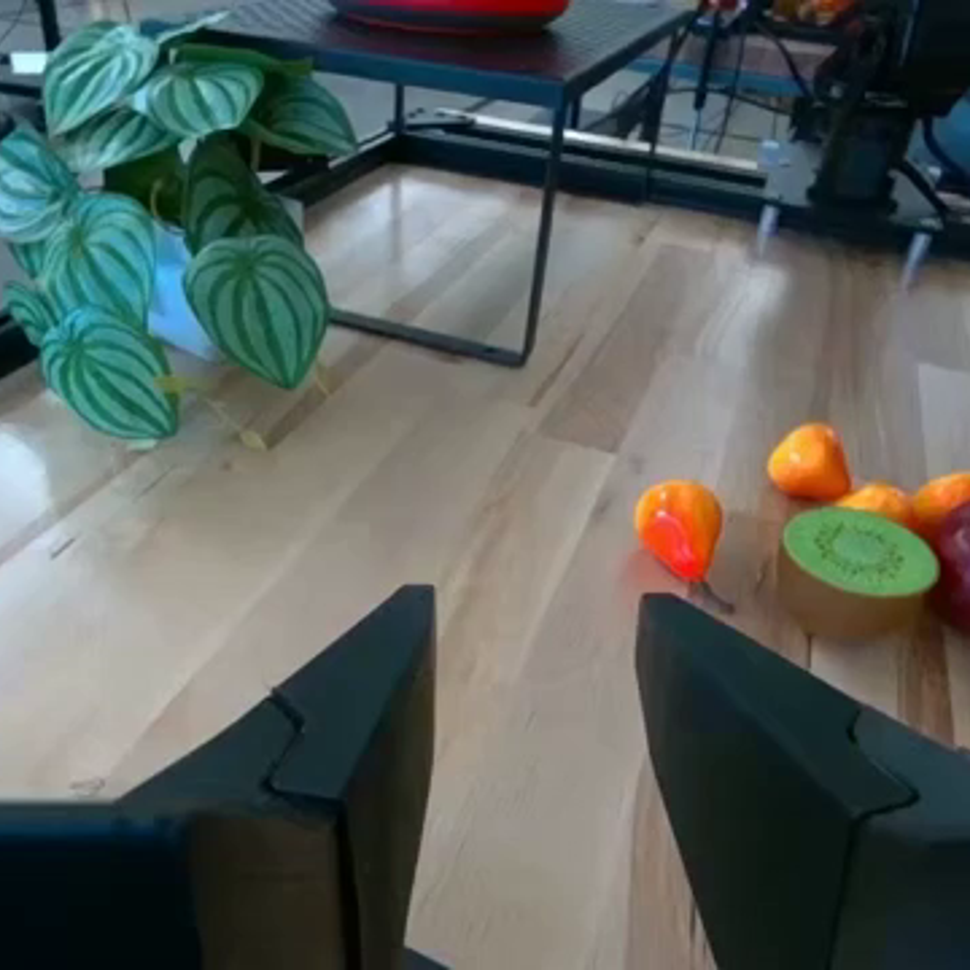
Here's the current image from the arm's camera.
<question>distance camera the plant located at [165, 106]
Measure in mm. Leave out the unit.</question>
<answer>354</answer>
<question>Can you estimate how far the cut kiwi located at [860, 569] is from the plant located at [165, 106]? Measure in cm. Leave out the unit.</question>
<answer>31.8</answer>
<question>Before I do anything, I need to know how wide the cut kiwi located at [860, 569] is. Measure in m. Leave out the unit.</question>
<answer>0.049</answer>
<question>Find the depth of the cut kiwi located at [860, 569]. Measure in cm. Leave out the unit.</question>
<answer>28.3</answer>
